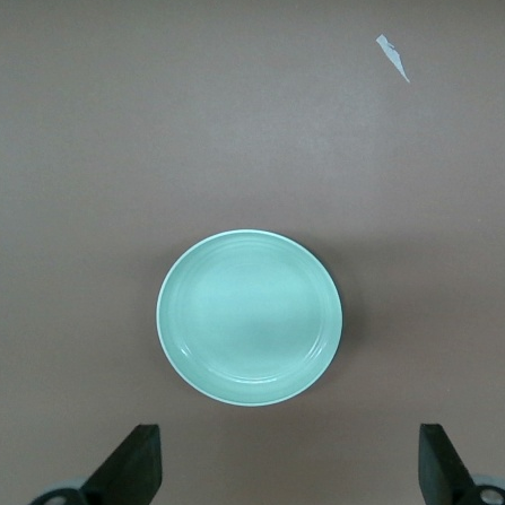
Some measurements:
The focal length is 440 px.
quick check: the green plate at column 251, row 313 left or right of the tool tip Easy: left.
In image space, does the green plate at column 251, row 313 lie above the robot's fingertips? Yes.
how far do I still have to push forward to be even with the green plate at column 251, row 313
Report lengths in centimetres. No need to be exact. Approximately 32 cm.
